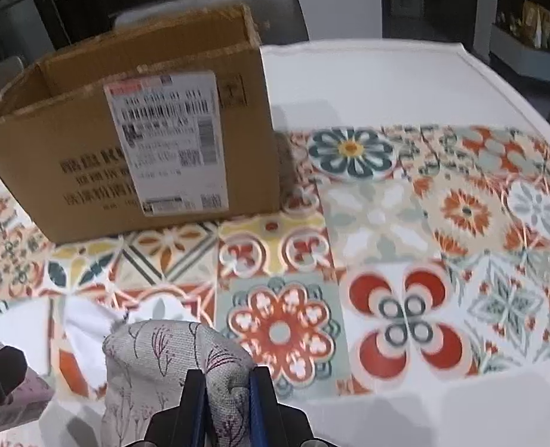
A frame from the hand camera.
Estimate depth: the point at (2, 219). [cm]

37.0 cm.

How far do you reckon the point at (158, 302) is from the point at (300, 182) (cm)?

16.8 cm.

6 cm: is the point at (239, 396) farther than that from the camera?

Yep.

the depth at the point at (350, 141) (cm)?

38.5 cm.

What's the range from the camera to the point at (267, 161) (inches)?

10.8 in.

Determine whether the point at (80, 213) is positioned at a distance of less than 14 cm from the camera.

Nope.

